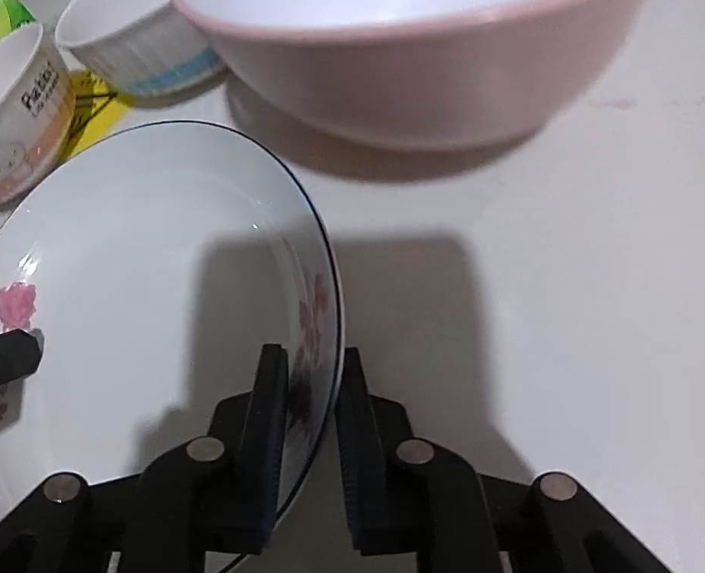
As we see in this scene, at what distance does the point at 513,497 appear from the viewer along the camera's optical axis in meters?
0.075

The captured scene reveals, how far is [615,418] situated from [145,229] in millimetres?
174

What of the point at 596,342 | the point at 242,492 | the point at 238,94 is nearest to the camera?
the point at 242,492

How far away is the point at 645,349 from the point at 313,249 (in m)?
0.100

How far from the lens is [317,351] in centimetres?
11.9

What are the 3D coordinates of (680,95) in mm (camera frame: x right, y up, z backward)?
(134, 70, -142)

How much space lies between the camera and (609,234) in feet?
0.431

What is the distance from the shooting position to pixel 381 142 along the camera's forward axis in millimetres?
125

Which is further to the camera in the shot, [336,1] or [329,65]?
[336,1]

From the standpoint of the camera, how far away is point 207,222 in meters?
0.163

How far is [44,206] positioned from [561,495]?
20.2cm

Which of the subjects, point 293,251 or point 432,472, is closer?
point 432,472

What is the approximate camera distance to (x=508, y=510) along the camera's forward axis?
0.238 ft

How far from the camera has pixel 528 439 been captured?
0.116 meters

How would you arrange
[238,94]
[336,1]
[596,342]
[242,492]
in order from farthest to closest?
[238,94], [336,1], [596,342], [242,492]

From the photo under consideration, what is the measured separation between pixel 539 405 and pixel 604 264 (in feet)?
0.154

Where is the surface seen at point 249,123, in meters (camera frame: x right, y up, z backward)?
(-0.044, 0.069, -0.189)

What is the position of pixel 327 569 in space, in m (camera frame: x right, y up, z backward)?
(-0.005, -0.079, -0.114)

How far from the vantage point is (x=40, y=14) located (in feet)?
1.206

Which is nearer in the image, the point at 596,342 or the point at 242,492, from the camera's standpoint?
the point at 242,492

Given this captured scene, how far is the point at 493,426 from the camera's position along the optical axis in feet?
0.393

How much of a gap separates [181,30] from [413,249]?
0.125 metres

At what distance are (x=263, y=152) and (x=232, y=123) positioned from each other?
0.064m
